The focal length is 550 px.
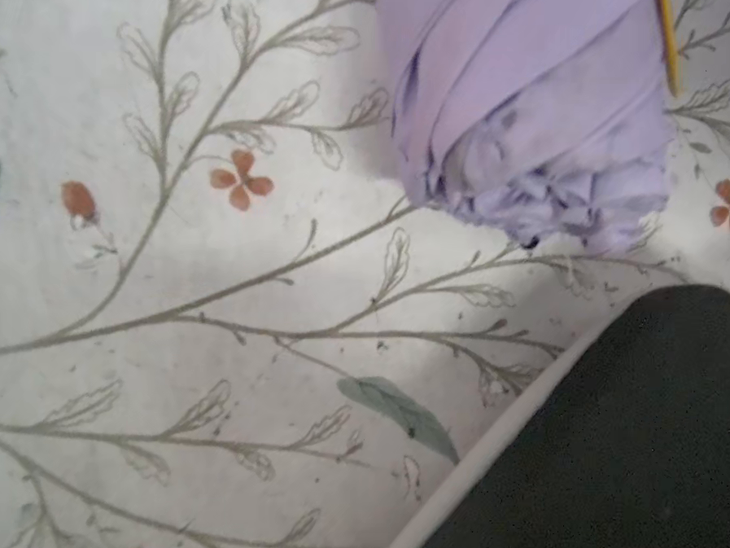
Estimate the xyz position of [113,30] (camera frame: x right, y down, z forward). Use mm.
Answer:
(-50, -45, 126)

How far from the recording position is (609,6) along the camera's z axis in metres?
0.096

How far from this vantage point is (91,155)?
0.122m

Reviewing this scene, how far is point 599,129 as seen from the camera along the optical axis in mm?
94

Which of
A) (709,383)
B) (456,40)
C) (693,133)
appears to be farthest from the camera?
(693,133)

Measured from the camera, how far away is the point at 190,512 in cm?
11.3

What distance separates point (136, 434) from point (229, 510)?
0.93 inches

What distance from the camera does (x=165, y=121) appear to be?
0.125m

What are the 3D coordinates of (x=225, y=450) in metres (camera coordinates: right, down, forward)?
(-0.029, 0.035, 0.115)

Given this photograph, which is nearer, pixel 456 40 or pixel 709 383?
pixel 456 40

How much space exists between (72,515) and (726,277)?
0.159 metres

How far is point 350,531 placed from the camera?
0.115 meters

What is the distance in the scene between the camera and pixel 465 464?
0.116 m

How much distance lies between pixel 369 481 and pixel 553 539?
42mm

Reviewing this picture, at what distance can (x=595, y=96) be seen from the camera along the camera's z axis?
0.094 meters

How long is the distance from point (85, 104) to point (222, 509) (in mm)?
82

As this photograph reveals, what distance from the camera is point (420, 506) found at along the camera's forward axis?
11.6 cm

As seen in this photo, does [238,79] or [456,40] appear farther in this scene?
[238,79]

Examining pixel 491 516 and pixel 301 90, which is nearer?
pixel 491 516

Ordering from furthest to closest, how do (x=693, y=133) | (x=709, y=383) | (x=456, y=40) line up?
1. (x=693, y=133)
2. (x=709, y=383)
3. (x=456, y=40)

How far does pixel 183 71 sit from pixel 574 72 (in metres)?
0.080

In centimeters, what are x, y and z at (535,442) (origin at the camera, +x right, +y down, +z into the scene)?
(3.7, 3.5, 11.2)
